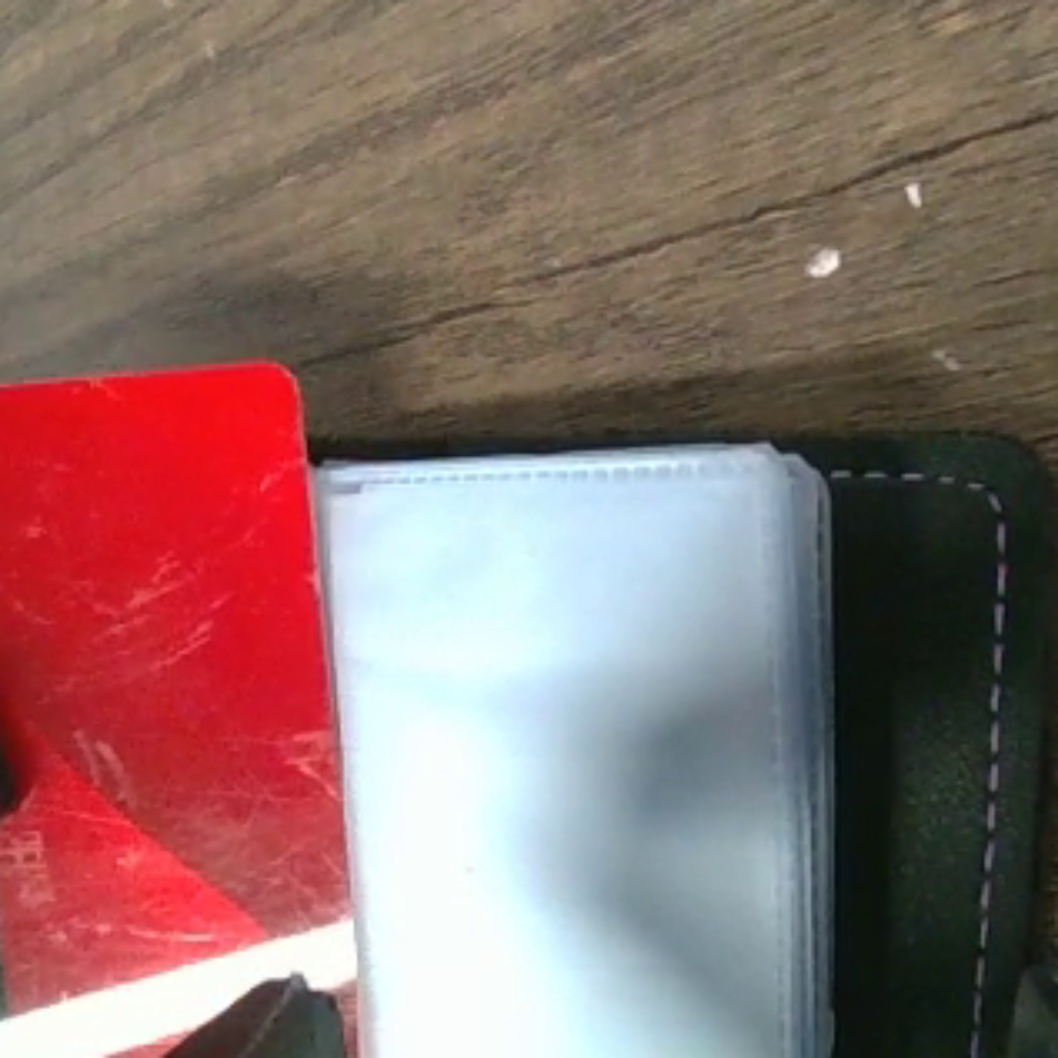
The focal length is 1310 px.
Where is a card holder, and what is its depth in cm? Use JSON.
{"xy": [916, 896], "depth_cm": 9.9}
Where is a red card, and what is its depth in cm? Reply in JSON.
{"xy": [68, 796], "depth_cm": 12.8}
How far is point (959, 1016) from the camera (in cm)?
9.7
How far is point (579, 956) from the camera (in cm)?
11.0
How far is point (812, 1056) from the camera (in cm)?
9.9
